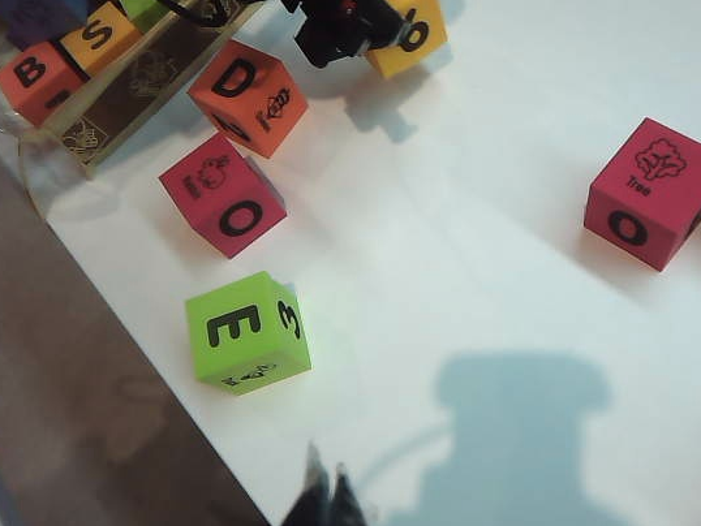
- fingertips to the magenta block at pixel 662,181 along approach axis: 0.22 metres
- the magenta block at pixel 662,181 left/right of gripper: Right
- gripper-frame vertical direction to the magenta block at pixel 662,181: Down
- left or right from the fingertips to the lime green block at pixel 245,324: Left
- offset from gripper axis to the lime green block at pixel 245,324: Left: 0.07 metres, down: 0.12 metres
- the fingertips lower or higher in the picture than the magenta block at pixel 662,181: Lower
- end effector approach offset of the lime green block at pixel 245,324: 0.20 metres
